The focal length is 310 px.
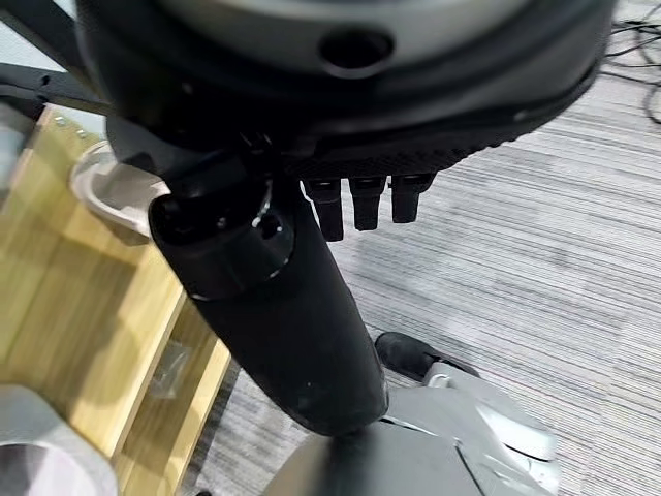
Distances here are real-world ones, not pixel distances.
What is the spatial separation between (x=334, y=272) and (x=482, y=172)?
60.7 cm

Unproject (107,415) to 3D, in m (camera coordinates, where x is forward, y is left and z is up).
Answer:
(0.353, 0.250, -0.178)

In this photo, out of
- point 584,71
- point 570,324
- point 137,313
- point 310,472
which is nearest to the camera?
point 584,71

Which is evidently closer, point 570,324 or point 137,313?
point 137,313

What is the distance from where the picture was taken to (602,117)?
0.56 meters

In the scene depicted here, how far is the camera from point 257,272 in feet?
0.21

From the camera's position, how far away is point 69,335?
392 millimetres

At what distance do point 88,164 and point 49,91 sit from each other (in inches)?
3.95

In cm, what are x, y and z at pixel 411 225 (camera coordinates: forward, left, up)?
(59.6, -15.7, 6.2)

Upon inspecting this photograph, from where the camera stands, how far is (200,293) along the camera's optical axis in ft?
0.22

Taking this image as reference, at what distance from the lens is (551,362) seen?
0.51 metres

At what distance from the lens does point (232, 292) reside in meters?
0.07

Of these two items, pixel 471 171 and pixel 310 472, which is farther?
pixel 471 171

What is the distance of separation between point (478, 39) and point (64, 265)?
0.53 meters

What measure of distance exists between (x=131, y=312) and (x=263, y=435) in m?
0.34

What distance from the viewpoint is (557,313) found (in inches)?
20.41

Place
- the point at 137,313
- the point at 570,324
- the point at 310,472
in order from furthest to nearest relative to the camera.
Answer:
the point at 570,324 > the point at 137,313 > the point at 310,472

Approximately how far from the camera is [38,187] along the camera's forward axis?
39.9cm

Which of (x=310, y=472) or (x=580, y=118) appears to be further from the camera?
(x=580, y=118)

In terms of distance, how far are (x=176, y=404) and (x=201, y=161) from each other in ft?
1.88

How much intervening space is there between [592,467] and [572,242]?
352 mm

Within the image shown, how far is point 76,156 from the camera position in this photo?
0.43 metres

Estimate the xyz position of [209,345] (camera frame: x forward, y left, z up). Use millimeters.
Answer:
(529, 203, -148)
